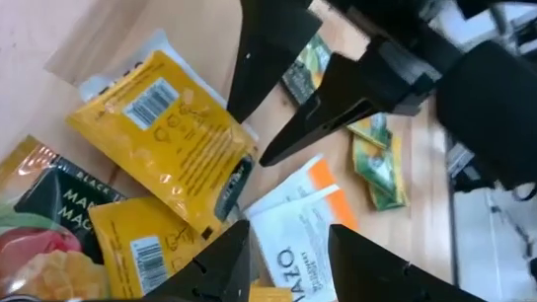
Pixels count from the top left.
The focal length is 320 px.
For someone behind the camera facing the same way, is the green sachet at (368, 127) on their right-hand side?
Yes
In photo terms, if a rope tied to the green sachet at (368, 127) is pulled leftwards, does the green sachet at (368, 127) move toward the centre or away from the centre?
Toward the centre
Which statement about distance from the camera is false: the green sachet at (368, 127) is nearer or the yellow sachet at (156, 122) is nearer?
The green sachet is nearer
